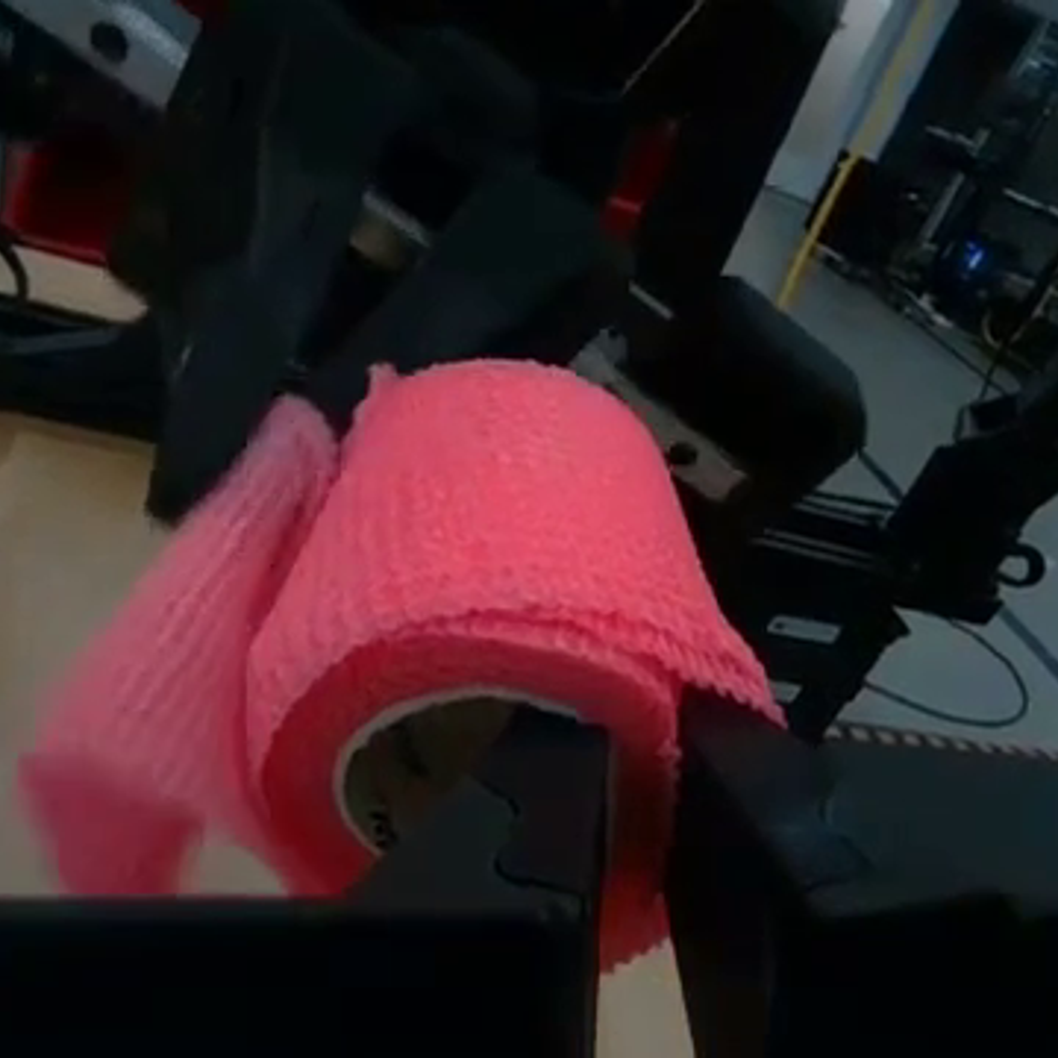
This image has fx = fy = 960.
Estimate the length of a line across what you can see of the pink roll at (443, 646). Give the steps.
Actual size: about 6.7 cm
Opposite edges: (126, 604), (764, 690)
Apparent size = sqrt((764 - 126)^2 + (690 - 604)^2) = 644 px
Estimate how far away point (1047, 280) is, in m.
4.579
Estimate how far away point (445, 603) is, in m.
0.084
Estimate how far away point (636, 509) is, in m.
0.101
